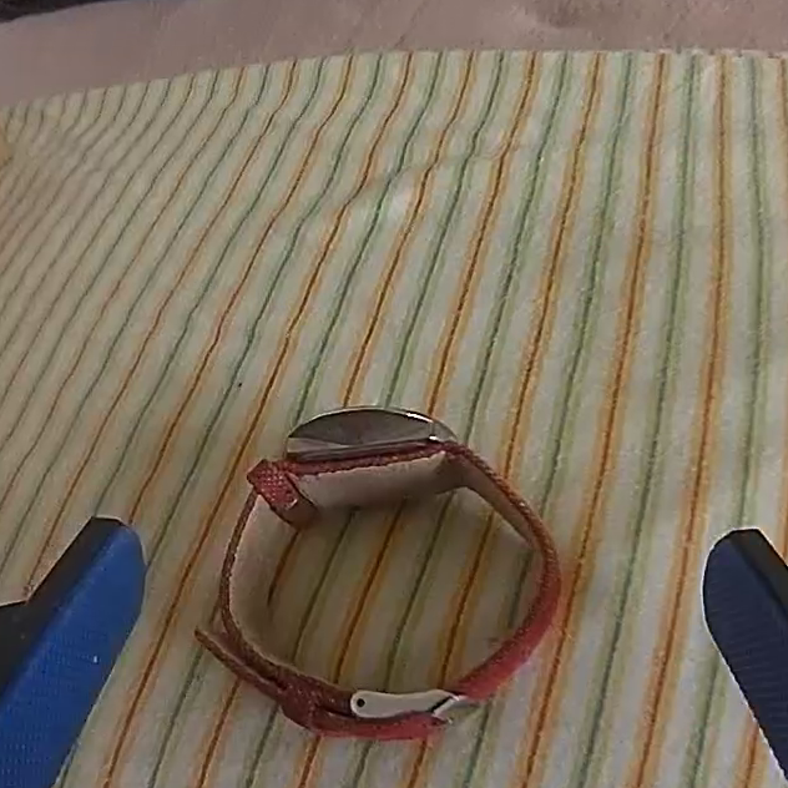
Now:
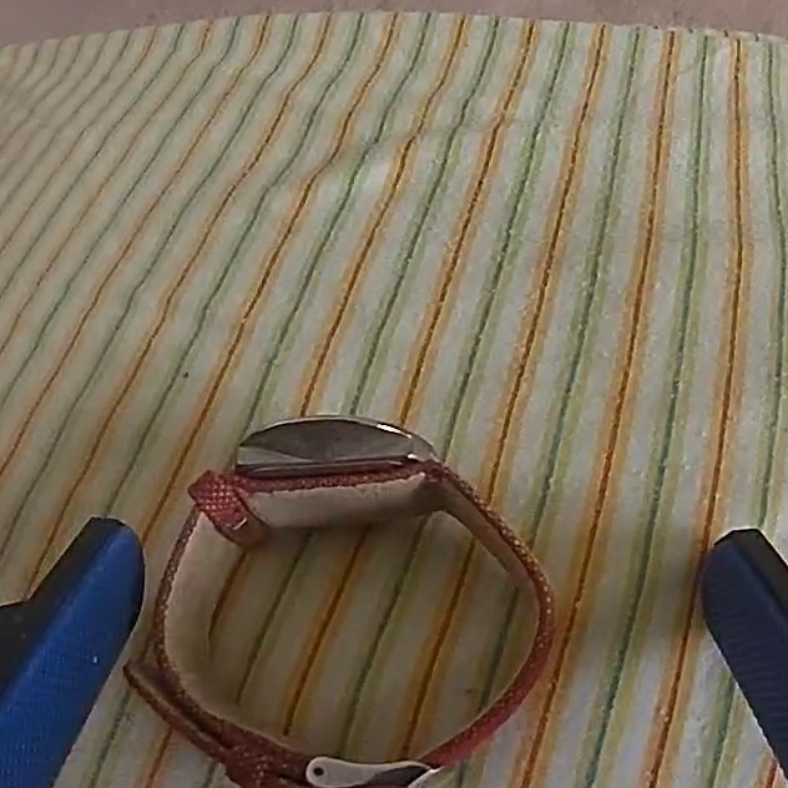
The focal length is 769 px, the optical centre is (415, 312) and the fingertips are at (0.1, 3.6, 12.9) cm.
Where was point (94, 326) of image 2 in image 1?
[155, 345]
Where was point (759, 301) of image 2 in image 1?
[740, 293]
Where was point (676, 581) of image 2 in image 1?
[669, 540]
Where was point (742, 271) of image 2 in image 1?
[724, 268]
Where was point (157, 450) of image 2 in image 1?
[217, 450]
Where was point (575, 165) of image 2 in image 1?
[574, 183]
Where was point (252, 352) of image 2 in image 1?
[297, 362]
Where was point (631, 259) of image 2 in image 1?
[625, 264]
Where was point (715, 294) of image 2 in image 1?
[699, 291]
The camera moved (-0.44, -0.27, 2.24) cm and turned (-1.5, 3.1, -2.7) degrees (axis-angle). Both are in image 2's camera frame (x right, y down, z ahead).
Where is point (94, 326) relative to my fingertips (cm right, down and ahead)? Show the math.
In image 1: (155, 345)
Lens distortion: too large to triangulate
Depth ≈ 15.9 cm
Right of the camera ≈ -7.1 cm
Down from the camera ≈ 0.3 cm
From the fingertips = (right, down, depth) - fingertips = (-7.1, 0.3, 15.9) - (0.1, 3.6, 12.9) = (-7.2, -3.3, 3.0) cm
Between the fingers? no
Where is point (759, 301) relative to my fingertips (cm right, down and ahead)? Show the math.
In image 1: (740, 293)
Lens distortion: noticeable, but triangulation still works here
With the camera's turn undone = (740, 293) rotated by (1.5, -3.1, 2.7) degrees = (693, 288)
Shift in x = 693 - 759 = -66 px
Pixels from centre = 693 - 415 = 278 px
Depth = (focal length * move right - pixels from centre * move ahead) / shift = (769 * (-0.44) - 278 * 2.24) / (-66) = (-338.36 - 622.72) / (-66) = -961.08 / (-66) = 14.6 cm
Right of the camera ≈ 7.0 cm
Down from the camera ≈ -0.2 cm
From the fingertips = (right, down, depth) - fingertips = (7.0, -0.2, 14.6) - (0.1, 3.6, 12.9) = (6.9, -3.8, 1.7) cm
Between the fingers? no
